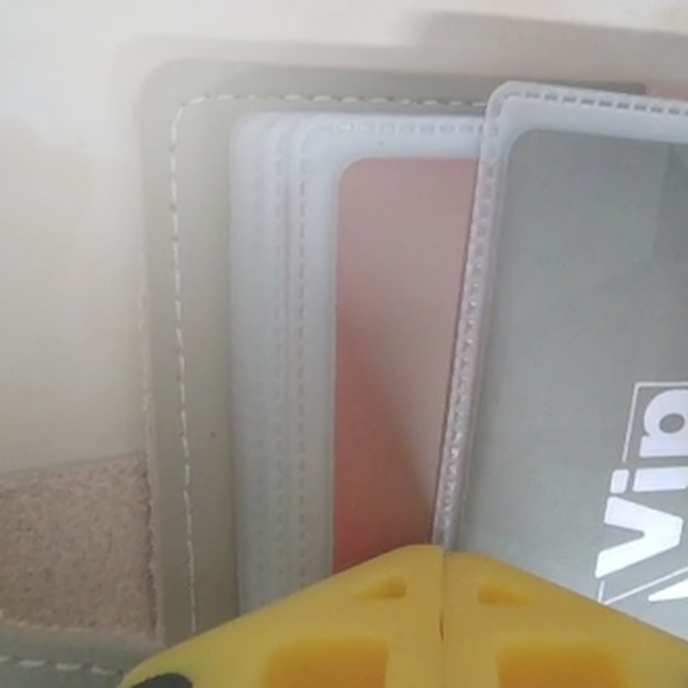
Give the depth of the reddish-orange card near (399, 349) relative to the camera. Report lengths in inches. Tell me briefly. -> About 3.4 inches.
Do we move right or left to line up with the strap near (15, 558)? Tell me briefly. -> Pretty sure it's left.
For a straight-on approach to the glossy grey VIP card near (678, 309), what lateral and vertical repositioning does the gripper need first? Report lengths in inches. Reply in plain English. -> 1.1 inches to the right and 1.1 inches up to line up with the glossy grey VIP card near (678, 309).
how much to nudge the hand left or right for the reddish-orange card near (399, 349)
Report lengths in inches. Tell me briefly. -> Something like 0.2 inches to the left.
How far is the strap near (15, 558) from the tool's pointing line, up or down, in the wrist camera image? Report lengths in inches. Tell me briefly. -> Looks like 0.4 inches up.
